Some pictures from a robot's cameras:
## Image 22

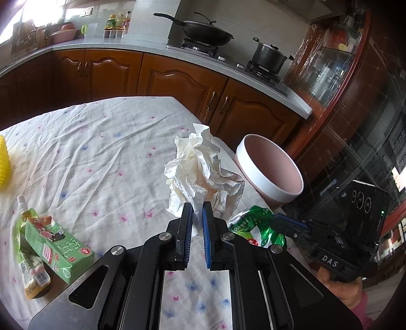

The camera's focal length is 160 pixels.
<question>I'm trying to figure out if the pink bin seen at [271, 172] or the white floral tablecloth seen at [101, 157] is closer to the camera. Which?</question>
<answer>the white floral tablecloth</answer>
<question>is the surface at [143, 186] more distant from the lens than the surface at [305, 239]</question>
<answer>yes</answer>
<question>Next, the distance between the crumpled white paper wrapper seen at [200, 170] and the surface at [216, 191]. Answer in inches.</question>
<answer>0.9 inches</answer>
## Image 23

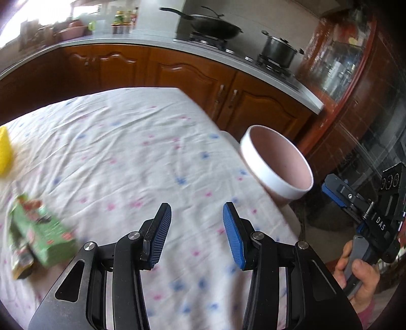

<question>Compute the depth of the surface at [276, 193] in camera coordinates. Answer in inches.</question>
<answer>10.4 inches</answer>
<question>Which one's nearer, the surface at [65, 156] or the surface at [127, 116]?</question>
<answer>the surface at [65, 156]</answer>
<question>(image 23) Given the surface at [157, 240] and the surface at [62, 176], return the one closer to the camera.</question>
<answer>the surface at [157, 240]</answer>
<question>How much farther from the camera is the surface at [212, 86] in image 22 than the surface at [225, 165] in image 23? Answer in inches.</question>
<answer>16.8 inches</answer>
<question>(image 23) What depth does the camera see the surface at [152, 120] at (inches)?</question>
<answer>12.1 inches</answer>
